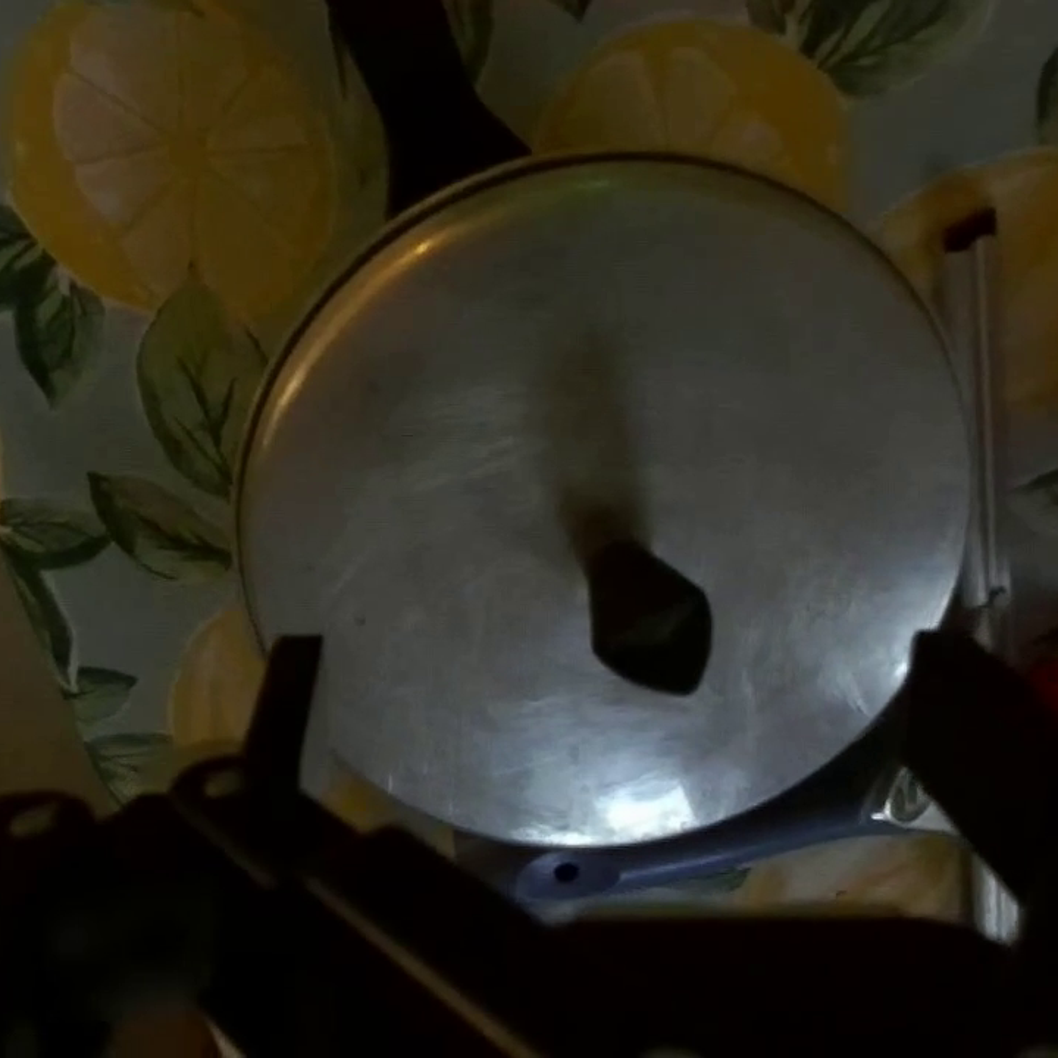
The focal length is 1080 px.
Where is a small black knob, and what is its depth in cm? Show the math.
Position in the image: (651, 614)
Edges: (591, 617), (711, 617)
Apparent size = 711 - 591 = 120 px
True size ≈ 2.2 cm
Depth = focal length * true size / apparent size = 1080 * 2.2 / 120 = 19.8 cm
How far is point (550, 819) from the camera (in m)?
0.25
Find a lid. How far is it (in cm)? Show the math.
Position in the image: (619, 357)
Edges: (238, 501), (967, 501)
Apparent size = 967 - 238 = 729 px
True size ≈ 14.9 cm
Depth = focal length * true size / apparent size = 1080 * 14.9 / 729 = 22.1 cm
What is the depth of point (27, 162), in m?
0.25
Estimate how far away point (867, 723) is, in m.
0.24
